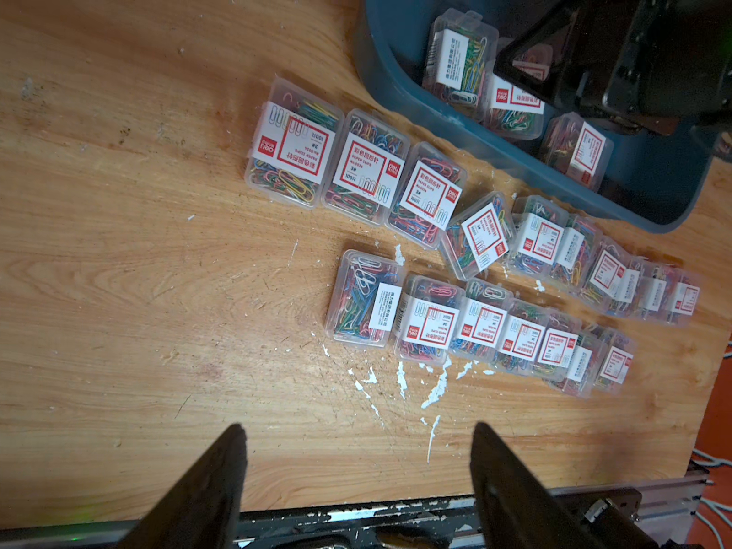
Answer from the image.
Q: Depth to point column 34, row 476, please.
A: About 20.7 centimetres.
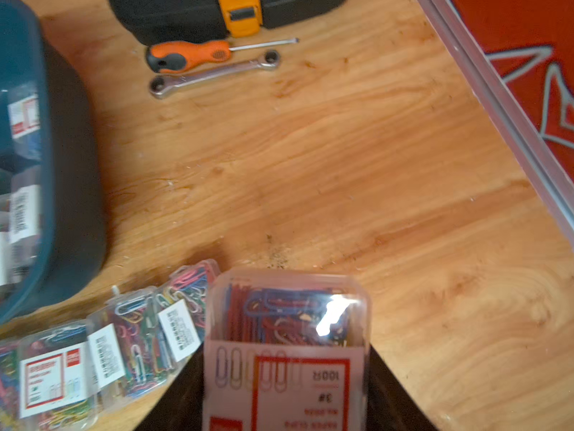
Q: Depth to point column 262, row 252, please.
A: About 21.5 centimetres.
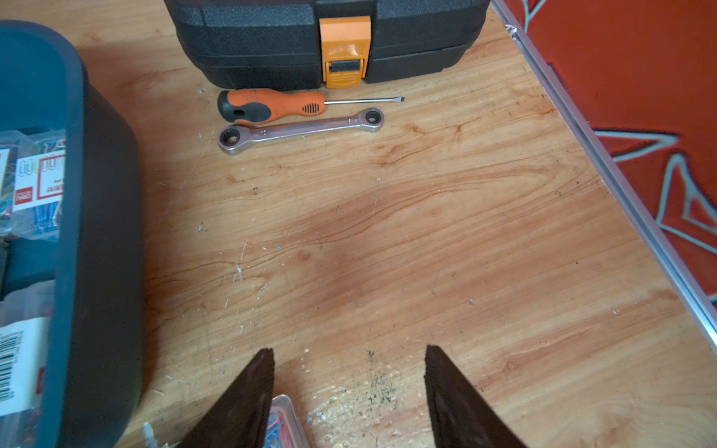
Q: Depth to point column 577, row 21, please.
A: About 28.2 centimetres.
